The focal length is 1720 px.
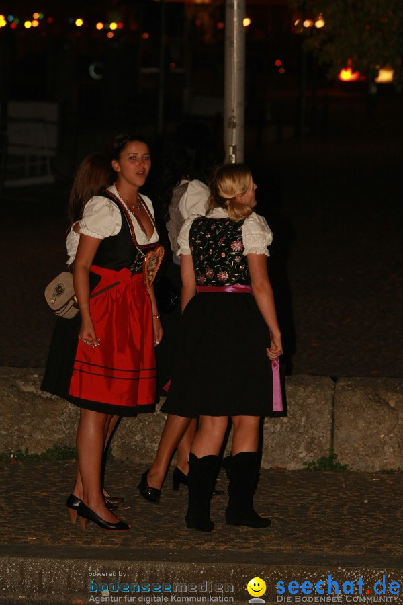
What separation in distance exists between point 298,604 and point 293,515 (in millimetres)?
1264

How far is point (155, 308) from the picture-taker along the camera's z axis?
8388 mm

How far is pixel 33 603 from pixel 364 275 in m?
9.96

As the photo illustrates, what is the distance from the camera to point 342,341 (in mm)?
12721

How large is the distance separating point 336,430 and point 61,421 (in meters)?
1.56

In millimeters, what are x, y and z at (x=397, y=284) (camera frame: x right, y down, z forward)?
(1842, -173, 16119)

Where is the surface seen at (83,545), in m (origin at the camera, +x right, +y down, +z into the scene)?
(-0.53, 1.09, 7.70)

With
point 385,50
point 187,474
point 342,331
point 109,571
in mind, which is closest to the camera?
point 109,571

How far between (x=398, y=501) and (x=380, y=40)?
8.66 metres

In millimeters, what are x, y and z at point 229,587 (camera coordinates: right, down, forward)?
(118, 1211, 7298)

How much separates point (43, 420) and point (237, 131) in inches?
103

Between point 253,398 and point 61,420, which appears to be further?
point 61,420

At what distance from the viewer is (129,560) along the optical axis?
7.34 metres

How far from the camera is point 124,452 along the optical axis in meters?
9.83

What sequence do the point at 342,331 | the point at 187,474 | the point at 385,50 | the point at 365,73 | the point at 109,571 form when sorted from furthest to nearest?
the point at 365,73 → the point at 385,50 → the point at 342,331 → the point at 187,474 → the point at 109,571

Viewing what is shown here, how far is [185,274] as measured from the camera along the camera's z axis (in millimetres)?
8291

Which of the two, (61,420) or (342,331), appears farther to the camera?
(342,331)

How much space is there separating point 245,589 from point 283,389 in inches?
86.9

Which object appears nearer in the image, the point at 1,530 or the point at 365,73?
the point at 1,530

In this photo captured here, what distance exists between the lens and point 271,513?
333 inches

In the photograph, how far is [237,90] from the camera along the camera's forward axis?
11322 mm

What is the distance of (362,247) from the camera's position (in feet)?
63.5

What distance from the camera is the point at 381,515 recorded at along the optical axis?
8.40 meters
